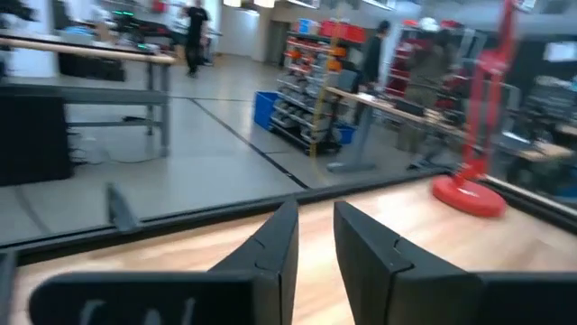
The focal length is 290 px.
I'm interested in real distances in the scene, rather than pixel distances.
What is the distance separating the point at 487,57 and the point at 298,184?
208.7cm

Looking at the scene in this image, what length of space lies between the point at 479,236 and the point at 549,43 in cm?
469.1

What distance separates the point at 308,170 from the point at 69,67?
305.2 cm

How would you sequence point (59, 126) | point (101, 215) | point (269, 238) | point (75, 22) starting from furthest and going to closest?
point (75, 22) → point (59, 126) → point (101, 215) → point (269, 238)

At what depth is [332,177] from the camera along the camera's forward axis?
288.1 cm

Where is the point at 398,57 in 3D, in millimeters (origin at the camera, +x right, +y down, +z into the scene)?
(1823, -1834, 4946)

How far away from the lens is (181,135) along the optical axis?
317.6 centimetres

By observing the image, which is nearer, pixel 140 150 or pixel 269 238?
pixel 269 238

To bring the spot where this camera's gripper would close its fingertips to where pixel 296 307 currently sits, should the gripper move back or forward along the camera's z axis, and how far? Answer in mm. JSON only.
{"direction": "forward", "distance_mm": 193}

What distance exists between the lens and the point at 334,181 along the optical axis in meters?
2.796

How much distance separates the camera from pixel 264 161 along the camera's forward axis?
2.950 meters

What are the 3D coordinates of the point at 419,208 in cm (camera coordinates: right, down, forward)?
(25.4, 8.5, 57.3)

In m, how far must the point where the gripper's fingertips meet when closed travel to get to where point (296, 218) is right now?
0.023

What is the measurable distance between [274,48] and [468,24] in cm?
328.0

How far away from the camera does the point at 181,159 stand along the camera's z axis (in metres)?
2.652

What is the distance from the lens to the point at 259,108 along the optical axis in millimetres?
3986

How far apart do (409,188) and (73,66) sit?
4.136 metres

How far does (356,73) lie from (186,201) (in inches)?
71.59

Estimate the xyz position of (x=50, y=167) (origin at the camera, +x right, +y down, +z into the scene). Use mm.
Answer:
(-1610, 16, 1935)

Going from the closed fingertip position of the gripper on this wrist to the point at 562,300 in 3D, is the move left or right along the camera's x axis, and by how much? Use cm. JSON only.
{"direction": "right", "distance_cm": 2.3}

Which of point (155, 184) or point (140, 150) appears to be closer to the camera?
point (155, 184)

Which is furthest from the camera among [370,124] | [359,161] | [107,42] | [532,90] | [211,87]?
[211,87]

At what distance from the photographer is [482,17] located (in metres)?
4.185

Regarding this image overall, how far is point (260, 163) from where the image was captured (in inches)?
113.49

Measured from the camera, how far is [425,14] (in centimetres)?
474.1

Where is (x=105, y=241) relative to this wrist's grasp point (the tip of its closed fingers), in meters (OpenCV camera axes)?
(-0.222, 0.068, 0.222)

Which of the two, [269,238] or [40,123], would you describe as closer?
[269,238]
